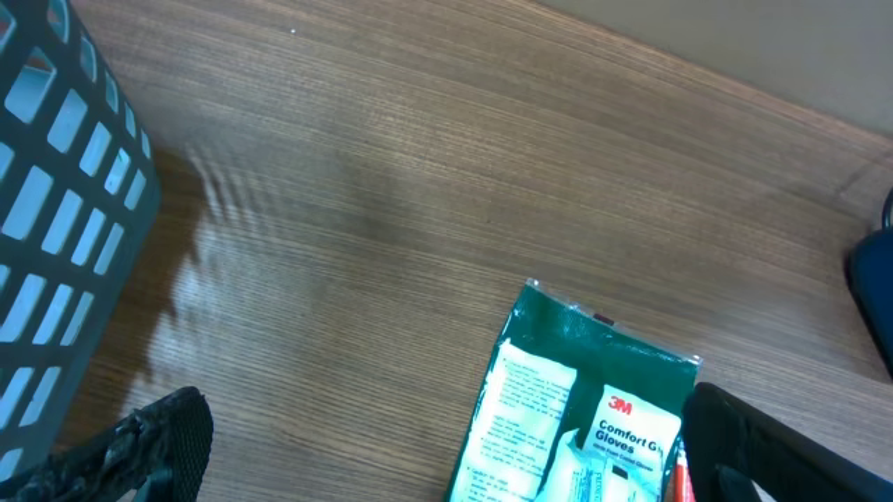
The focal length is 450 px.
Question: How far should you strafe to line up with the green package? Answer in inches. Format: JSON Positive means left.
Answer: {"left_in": -3.5}

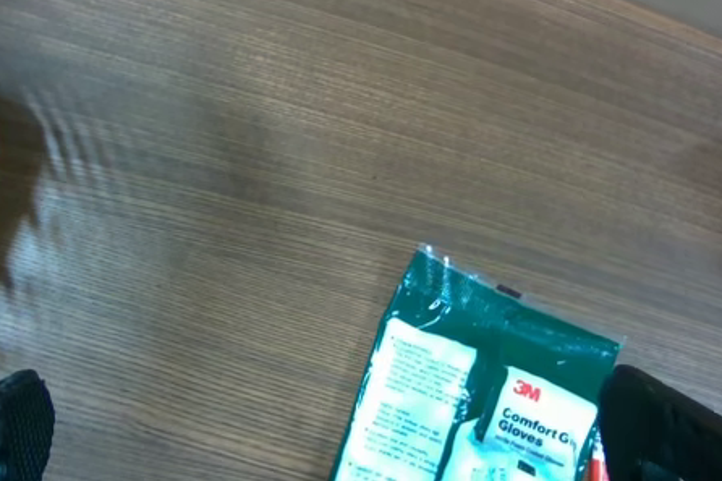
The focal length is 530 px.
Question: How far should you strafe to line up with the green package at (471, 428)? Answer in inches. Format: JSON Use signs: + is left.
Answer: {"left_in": -3.1}

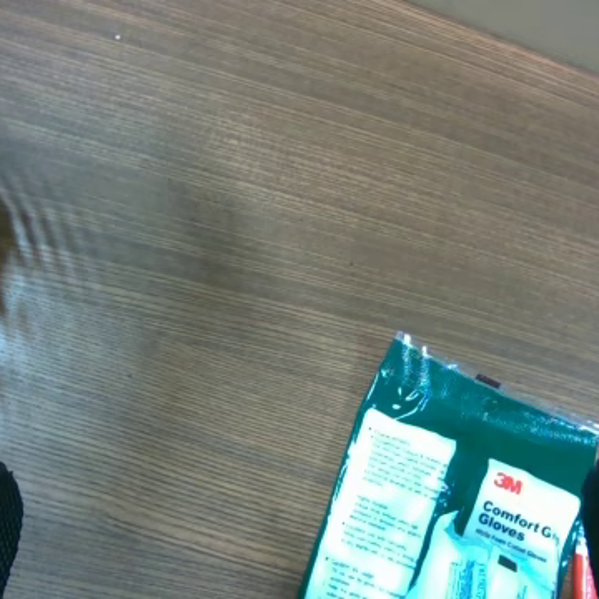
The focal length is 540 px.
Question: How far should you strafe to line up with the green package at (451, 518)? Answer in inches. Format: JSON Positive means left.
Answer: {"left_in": -3.1}

